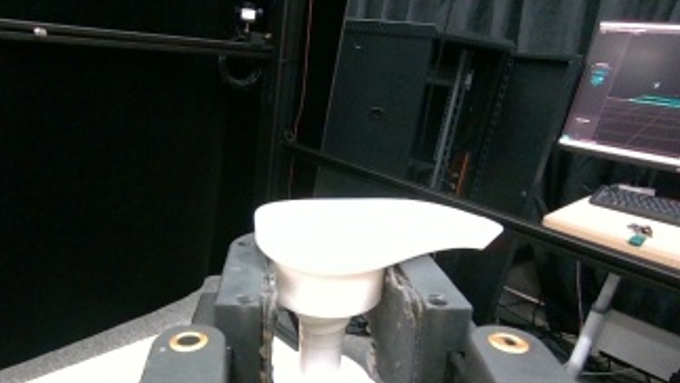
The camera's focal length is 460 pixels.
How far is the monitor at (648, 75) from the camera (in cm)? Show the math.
True span ≈ 36.7 cm
Endpoints: (644, 166), (651, 25)
Span in pixels = √((651 − 644)² + (166 − 25)²) = 141 px
Distance from the camera = focal length × true span / span in pixels = 460 × 36.7 / 141 = 119.7 cm
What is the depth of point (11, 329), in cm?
128.2
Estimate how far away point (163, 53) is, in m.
1.284
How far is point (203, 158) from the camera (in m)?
1.528
